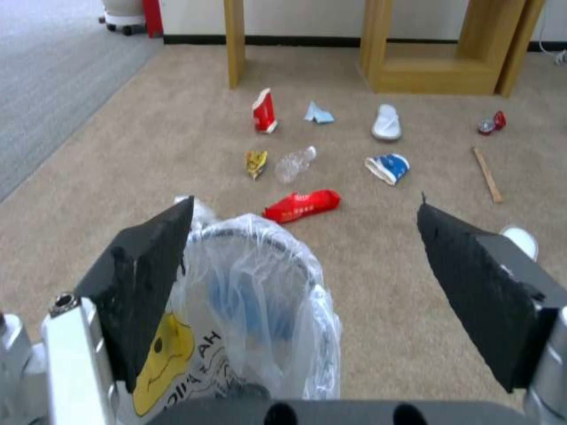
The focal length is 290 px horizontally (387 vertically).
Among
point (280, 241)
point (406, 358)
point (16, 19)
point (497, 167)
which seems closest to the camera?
point (280, 241)

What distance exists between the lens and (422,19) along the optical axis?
1.768 m

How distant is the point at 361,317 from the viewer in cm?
59.8

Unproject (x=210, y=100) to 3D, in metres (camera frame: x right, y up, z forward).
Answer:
(-0.326, 0.391, 1.303)

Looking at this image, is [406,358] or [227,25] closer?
[406,358]

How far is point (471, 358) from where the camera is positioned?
21.26 inches

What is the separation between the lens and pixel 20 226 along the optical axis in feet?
2.512

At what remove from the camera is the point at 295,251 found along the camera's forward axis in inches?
14.36

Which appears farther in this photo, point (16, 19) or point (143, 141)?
point (16, 19)

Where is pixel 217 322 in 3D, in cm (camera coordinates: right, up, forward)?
(-10.2, -12.8, 45.1)

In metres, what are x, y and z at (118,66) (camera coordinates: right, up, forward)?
(-0.925, 0.627, 1.601)

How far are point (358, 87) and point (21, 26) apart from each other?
101.55 inches

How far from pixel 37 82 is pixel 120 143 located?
832 millimetres

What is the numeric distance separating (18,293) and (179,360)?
481 mm

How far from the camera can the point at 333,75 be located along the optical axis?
150.2 cm

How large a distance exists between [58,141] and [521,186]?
5.282 feet

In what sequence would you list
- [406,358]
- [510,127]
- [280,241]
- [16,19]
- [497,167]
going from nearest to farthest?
1. [280,241]
2. [406,358]
3. [497,167]
4. [510,127]
5. [16,19]

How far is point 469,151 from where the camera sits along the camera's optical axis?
1021mm

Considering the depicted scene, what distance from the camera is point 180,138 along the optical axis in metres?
1.071

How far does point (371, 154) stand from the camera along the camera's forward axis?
1.008m

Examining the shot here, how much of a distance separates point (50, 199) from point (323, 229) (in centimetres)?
80.4

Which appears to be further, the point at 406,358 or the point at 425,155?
the point at 425,155

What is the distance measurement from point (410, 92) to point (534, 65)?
0.943m
